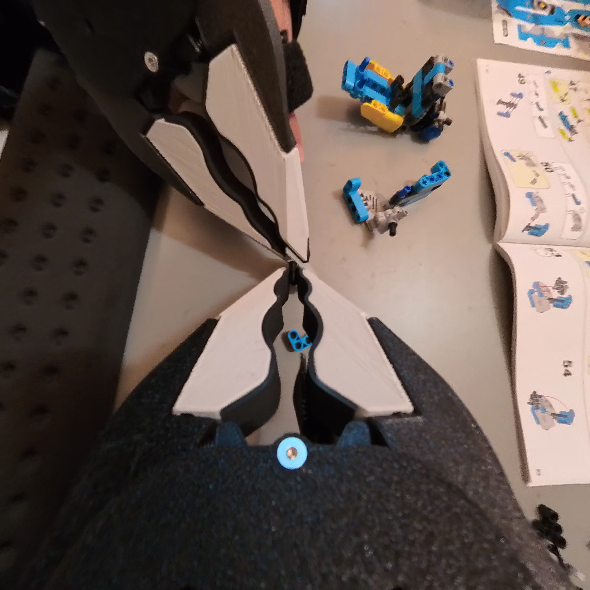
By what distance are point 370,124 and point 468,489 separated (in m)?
0.254

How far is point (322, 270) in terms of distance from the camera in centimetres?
19.2

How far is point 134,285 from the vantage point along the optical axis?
16.9 cm

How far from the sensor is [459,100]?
23.0 cm

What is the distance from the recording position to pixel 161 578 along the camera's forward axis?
0.037m

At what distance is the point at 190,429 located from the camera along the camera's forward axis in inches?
2.35

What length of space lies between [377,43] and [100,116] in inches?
9.71

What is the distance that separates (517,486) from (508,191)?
8.78 inches

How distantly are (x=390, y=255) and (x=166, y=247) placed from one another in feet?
0.563

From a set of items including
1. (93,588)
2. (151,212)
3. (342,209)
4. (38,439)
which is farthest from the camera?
(342,209)

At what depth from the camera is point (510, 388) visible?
0.191 m

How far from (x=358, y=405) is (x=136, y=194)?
19.2cm

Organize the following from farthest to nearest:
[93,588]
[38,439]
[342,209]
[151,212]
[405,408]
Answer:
[342,209] > [151,212] > [38,439] > [405,408] > [93,588]

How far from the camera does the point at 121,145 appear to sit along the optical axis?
0.558ft

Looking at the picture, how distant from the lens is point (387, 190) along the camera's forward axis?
0.208m

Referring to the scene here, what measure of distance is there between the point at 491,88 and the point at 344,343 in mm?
306

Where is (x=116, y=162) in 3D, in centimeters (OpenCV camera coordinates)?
(-12.1, -9.0, 16.8)

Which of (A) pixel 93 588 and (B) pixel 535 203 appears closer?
(A) pixel 93 588

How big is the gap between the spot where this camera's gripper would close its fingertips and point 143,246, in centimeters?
11.0

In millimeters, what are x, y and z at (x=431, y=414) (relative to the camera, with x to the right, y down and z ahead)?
(34, 30, 62)

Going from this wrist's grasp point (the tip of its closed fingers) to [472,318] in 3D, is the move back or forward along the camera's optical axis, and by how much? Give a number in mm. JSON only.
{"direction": "forward", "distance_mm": 45}

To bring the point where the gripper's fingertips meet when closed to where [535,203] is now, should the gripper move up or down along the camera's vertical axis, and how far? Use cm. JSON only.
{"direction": "up", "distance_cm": 5.8}

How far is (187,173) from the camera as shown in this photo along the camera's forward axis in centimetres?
13.1

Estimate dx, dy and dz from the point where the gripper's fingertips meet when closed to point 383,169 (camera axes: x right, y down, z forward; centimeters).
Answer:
(7.6, -9.2, 5.9)

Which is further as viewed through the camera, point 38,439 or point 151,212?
point 151,212

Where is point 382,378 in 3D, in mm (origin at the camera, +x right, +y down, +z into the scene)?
(25, 24, 72)

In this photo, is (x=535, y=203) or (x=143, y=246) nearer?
(x=143, y=246)
